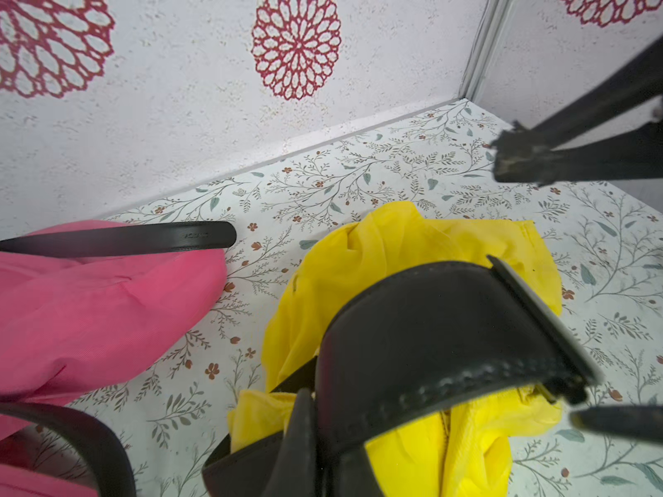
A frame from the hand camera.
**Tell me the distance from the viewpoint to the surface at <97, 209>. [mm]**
Close to 483 millimetres.

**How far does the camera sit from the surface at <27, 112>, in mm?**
Estimated at 365 millimetres.

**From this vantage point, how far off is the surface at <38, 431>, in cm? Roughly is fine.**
28 centimetres, roughly.

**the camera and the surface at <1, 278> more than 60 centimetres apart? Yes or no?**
no

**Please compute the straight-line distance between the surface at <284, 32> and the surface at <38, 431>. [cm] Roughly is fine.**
58 centimetres

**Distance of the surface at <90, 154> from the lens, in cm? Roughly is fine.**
Roughly 43 centimetres.

